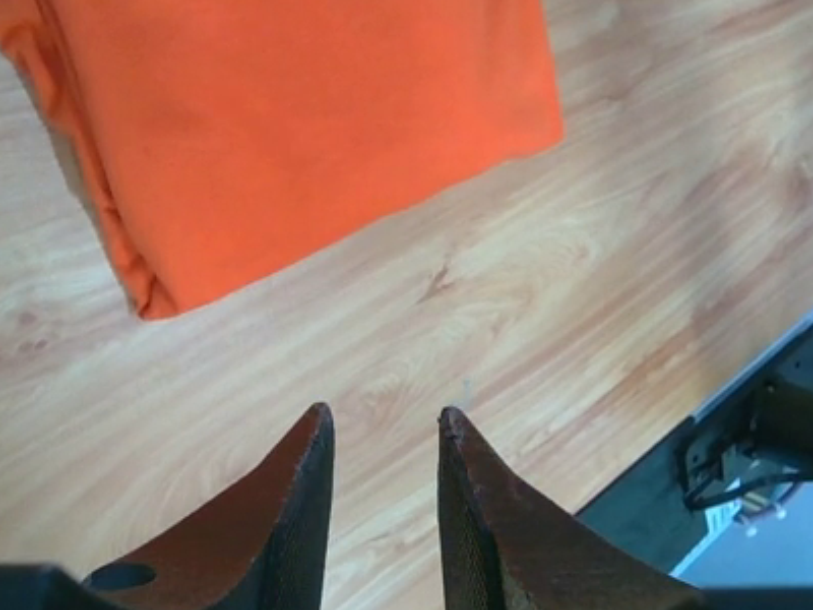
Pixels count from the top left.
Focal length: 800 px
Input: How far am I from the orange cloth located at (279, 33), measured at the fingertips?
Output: The distance separating the orange cloth located at (279, 33) from the fingertips is 7.6 in.
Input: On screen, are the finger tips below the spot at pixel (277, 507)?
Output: No.
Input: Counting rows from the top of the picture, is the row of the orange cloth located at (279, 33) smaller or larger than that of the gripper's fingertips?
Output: The row number is smaller for the orange cloth located at (279, 33).
